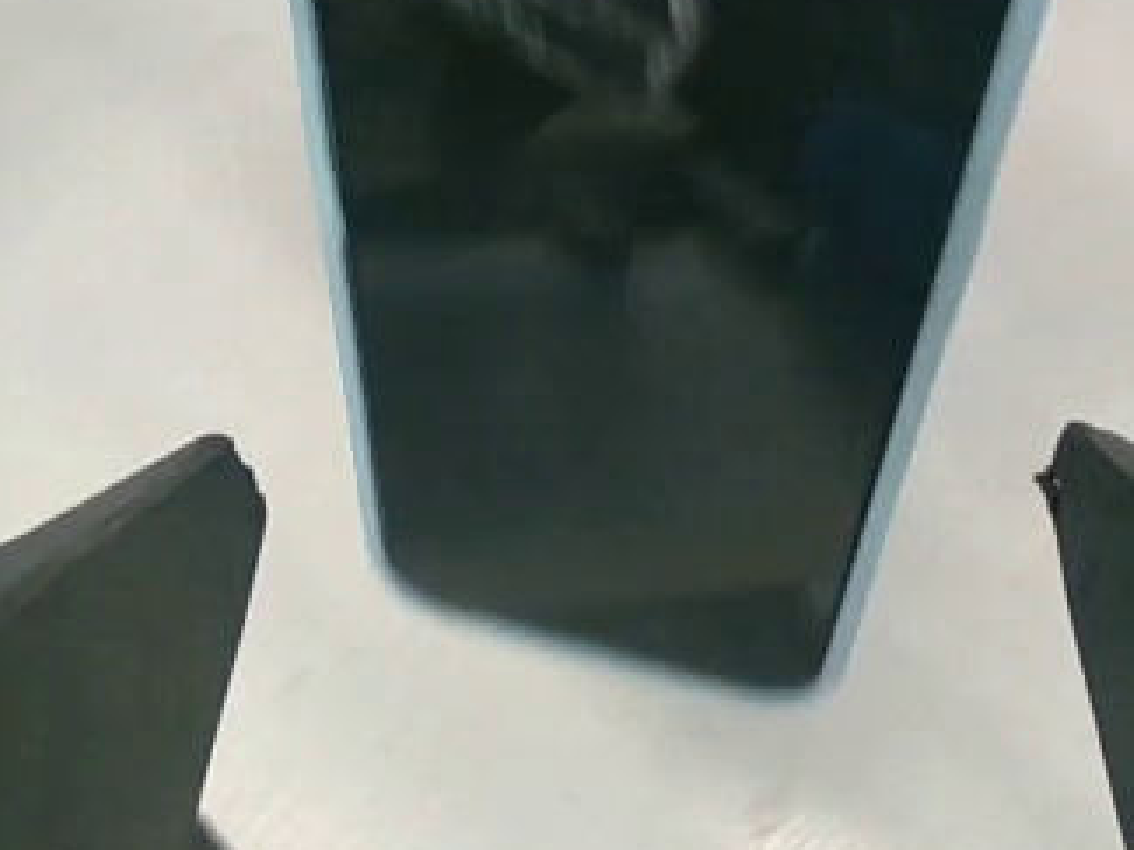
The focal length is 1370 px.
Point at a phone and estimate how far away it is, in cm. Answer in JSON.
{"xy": [645, 334], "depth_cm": 16.8}
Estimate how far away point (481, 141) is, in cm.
15.4
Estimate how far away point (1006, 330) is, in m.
0.42
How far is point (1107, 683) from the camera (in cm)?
13.2
